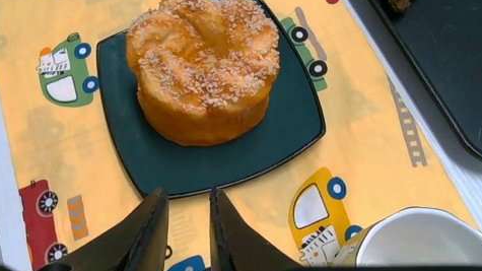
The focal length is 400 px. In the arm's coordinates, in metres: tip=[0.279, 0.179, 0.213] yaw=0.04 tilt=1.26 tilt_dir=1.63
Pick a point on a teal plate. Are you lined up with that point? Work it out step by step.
Teal plate: pixel (186, 171)
Spot straight below the gripper: (211, 260)
Offset right in the image ≈ -0.021 m
Offset up in the image ≈ 0.072 m
Image right, in the arm's axes = (cos(yaw), sin(yaw)) = (cos(0.04), sin(0.04)) = (0.999, 0.040)
Image up, in the arm's axes = (-sin(yaw), cos(yaw)) = (-0.040, 0.999)
Move = offset right × image right + offset up × image up = -0.021 × (0.999, 0.040) + 0.072 × (-0.040, 0.999) = (-0.024, 0.071) m
New position = tip + move = (0.279, 0.179) + (-0.024, 0.071) = (0.255, 0.250) m
Length of the move = √((-0.024)² + 0.071²) = 0.075 m
Lined up (within 0.02 m)? 0.075 ≥ 0.02, so no
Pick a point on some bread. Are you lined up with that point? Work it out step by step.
Bread: pixel (201, 54)
Spot straight below the gripper: (211, 260)
Offset right in the image ≈ -0.006 m
Offset up in the image ≈ 0.155 m
Image right, in the arm's axes = (cos(yaw), sin(yaw)) = (cos(0.04), sin(0.04)) = (0.999, 0.040)
Image up, in the arm's axes = (-sin(yaw), cos(yaw)) = (-0.040, 0.999)
Move = offset right × image right + offset up × image up = -0.006 × (0.999, 0.040) + 0.155 × (-0.040, 0.999) = (-0.012, 0.155) m
New position = tip + move = (0.279, 0.179) + (-0.012, 0.155) = (0.267, 0.334) m
Length of the move = √((-0.012)² + 0.155²) = 0.155 m
Lined up (within 0.02 m)? 0.155 ≥ 0.02, so no
